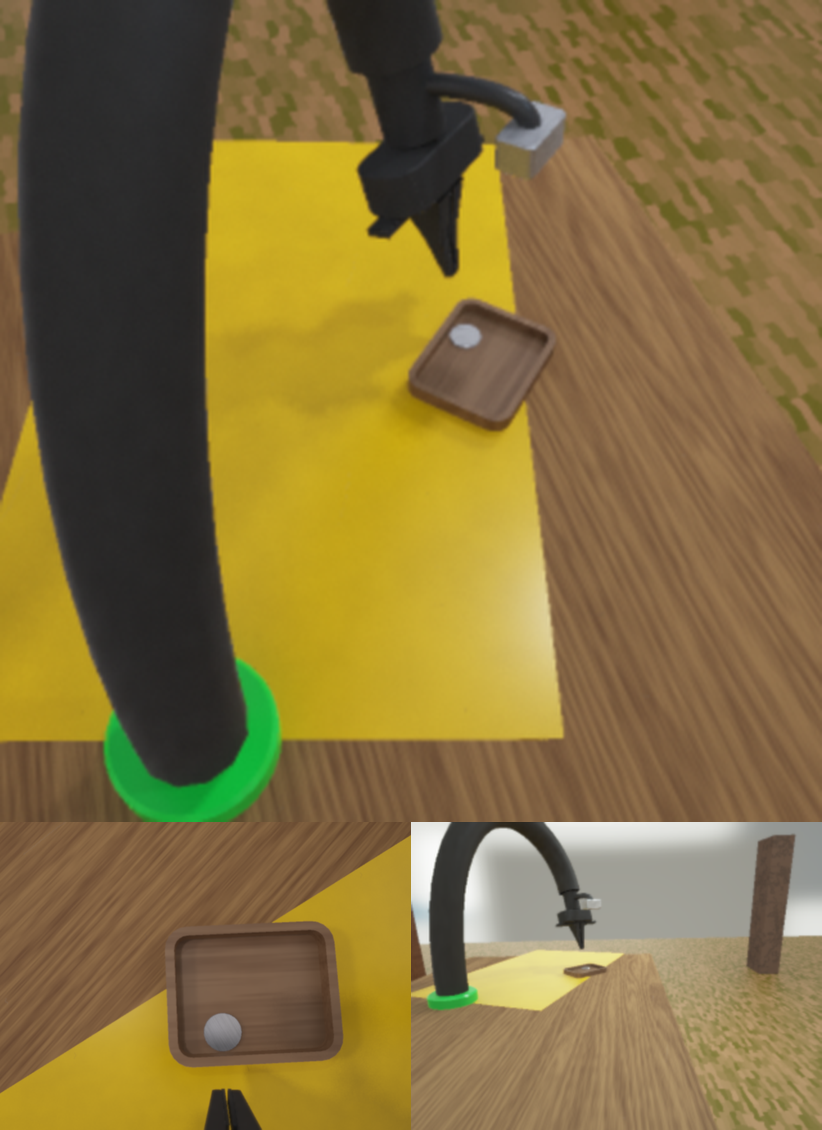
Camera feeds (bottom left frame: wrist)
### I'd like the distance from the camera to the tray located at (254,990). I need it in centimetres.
15.6 cm

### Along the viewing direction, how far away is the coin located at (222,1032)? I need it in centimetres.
15.2 cm

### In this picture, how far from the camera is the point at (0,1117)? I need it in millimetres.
147 mm

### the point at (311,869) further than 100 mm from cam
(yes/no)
Yes

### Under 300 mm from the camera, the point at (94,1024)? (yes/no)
Yes

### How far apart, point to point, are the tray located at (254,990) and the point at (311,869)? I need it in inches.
3.4 in

